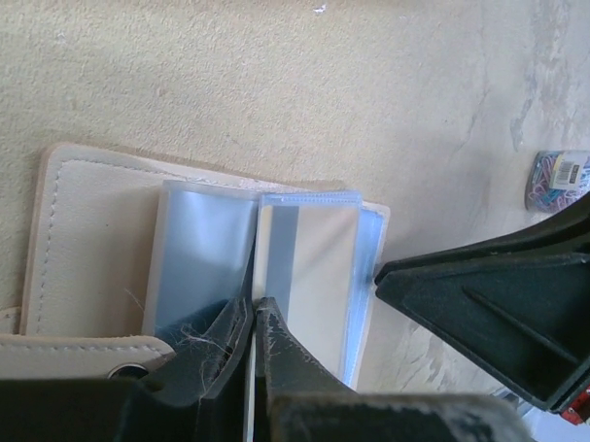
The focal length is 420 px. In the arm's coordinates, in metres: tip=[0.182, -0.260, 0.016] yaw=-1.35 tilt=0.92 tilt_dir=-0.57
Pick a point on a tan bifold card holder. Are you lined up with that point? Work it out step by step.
Tan bifold card holder: pixel (71, 342)
Where the gripper would land if it went straight down: (237, 300)
Gap right in the picture: about -0.063 m
Gap up in the picture: about 0.011 m (measured in the arm's xy plane; from this camera angle, the point appears below the landing spot)
Picture right, in the arm's axes = (cos(yaw), sin(yaw)) = (cos(-1.35), sin(-1.35)) = (0.219, -0.976)
Picture up, in the arm's axes = (-sin(yaw), cos(yaw)) = (0.976, 0.219)
Move = gap right * picture right + gap up * picture up = -0.063 * (0.219, -0.976) + 0.011 * (0.976, 0.219) = (-0.003, 0.064) m
New position = tip + move = (0.182, -0.260) + (-0.003, 0.064) = (0.179, -0.196) m
Distance to move = sqrt((-0.003)^2 + 0.064^2) = 0.064 m
Lined up (within 0.02 m)? 0.064 >= 0.02, so no
